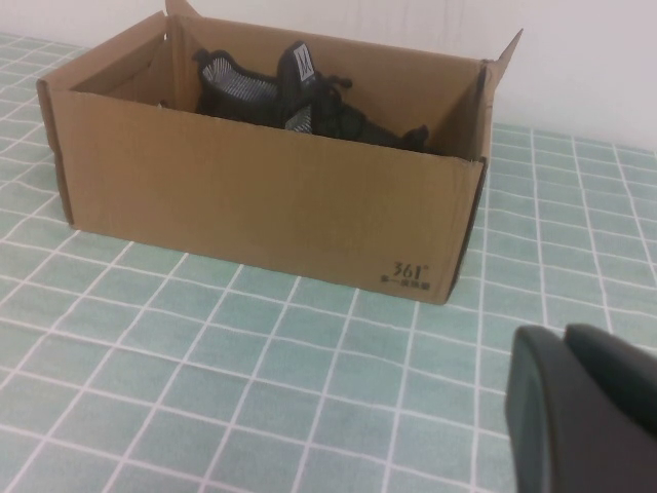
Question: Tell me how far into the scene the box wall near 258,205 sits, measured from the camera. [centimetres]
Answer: 45.7

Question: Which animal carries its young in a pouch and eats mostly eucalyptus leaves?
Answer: The koala carries its young in a pouch and eats mostly eucalyptus leaves.

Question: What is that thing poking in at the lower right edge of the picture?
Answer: It's the dark, rounded end of the gripper.

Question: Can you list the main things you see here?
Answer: Open cardboard box, black items, pale green checked surface, dark gripper fingers.

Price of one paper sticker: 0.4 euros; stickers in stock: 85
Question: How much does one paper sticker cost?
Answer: One paper sticker costs 0.4 euros.

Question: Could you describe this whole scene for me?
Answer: An open brown cardboard box sits on a pale green surface with a grid of white lines. Some black items, partly mesh or striped, are piled inside it. A dark, rounded part of the gripper shows at the lower right, and the background is a plain light colour.

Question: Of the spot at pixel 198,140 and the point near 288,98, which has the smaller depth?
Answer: spot at pixel 198,140

